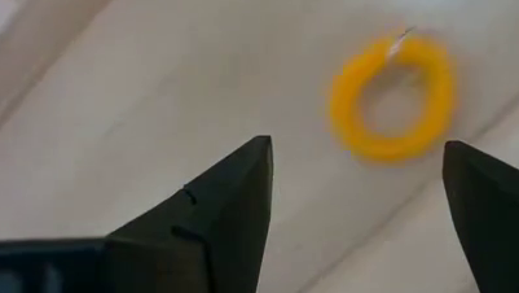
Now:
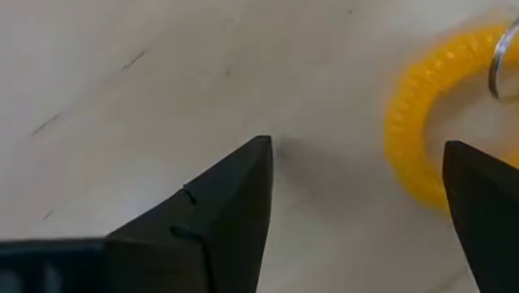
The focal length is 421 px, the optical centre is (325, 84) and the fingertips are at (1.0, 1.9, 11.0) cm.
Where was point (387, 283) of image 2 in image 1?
[347, 220]
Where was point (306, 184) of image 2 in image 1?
[283, 151]
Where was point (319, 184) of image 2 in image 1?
[292, 152]
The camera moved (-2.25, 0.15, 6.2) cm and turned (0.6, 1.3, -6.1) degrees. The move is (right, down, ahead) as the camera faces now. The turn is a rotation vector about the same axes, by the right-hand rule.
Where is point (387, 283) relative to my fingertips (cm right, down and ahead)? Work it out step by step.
In image 1: (347, 220)
Lens distortion: small
Corrected for the turn = (347, 220) rotated by (-0.6, -1.3, 6.1) degrees = (323, 226)
Disparity in x = 323 − 387 = -64 px
Pixels from centre = 323 − 325 = -2 px
Depth = (focal length × move right − pixels from centre × move ahead) ÷ disparity = (421 × (-2.25) − (-2) × 6.2) ÷ (-64) = (-947.25 − (-12.4)) ÷ (-64) = -934.85 ÷ (-64) = 14.6 cm
Right of the camera = (x − centre x) × depth ÷ focal length = (387 − 325) × 14.6 ÷ 421 = 2.2 cm
Down from the camera = (y − centre y) × depth ÷ focal length = (283 − 84) × 14.6 ÷ 421 = 6.9 cm
Offset = (right, down, depth) − fingertips = (2.2, 6.9, 14.6) − (1.0, 1.9, 11.0) = (1.2, 5.0, 3.6) cm
Would closing now pinch that exact spot? no
